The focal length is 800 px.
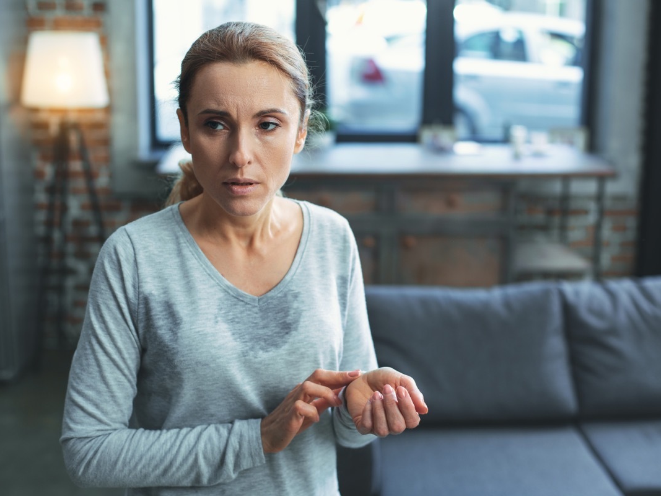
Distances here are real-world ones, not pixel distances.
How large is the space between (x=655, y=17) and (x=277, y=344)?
133 inches

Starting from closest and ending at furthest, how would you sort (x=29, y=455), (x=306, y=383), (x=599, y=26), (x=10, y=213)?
(x=306, y=383)
(x=29, y=455)
(x=10, y=213)
(x=599, y=26)

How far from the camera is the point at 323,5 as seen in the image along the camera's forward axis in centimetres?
395

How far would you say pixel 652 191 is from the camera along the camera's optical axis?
391 centimetres

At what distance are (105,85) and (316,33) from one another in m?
1.09

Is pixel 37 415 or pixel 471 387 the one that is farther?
pixel 37 415

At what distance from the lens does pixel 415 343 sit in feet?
7.60

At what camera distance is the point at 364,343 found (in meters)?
1.27

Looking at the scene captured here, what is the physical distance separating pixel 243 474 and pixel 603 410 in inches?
59.8

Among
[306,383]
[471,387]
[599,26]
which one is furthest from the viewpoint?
[599,26]

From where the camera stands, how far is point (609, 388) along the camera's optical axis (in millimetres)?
2335

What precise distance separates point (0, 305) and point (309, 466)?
2.65 meters

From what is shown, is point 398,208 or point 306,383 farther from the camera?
point 398,208

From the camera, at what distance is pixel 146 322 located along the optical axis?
1.10m

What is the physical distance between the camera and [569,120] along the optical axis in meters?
4.30

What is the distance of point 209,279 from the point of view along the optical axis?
1.13 m

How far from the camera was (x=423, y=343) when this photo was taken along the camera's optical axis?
7.60 feet

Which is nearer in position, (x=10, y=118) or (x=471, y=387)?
(x=471, y=387)

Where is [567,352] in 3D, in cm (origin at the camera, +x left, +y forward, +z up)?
(-71, 240, -31)

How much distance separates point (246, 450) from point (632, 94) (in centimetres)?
347

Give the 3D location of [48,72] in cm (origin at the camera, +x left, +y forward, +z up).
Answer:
(122, 346, 76)

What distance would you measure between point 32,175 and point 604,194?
283cm

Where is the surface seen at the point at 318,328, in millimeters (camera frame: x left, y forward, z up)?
(17, 1171, -118)
